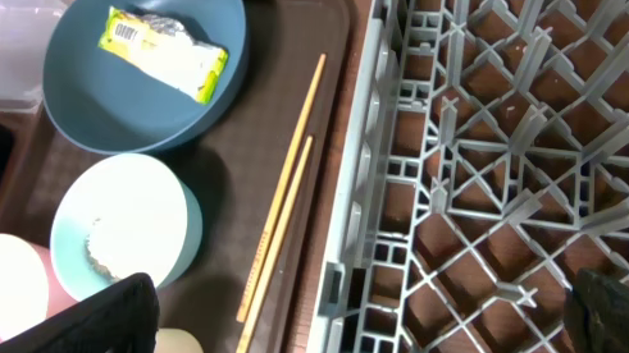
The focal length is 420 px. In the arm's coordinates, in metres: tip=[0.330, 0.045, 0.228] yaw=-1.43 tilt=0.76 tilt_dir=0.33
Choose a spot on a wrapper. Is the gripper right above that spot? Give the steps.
Wrapper: at (164, 51)
Where the gripper would land: (411, 297)
Error right in the image ≈ -0.216 m
Error up in the image ≈ 0.212 m
Image right, in the arm's axes = (cos(yaw), sin(yaw)) = (cos(-1.43), sin(-1.43)) = (0.140, -0.990)
Image up, in the arm's axes = (-sin(yaw), cos(yaw)) = (0.990, 0.140)
Move = error right × image right + error up × image up = -0.216 × (0.140, -0.990) + 0.212 × (0.990, 0.140) = (0.180, 0.244) m
New position = tip + move = (0.330, 0.045) + (0.180, 0.244) = (0.510, 0.289) m
Distance to move = √(0.180² + 0.244²) = 0.303 m
Lined up (within 0.02 m)? 0.303 ≥ 0.02, so no
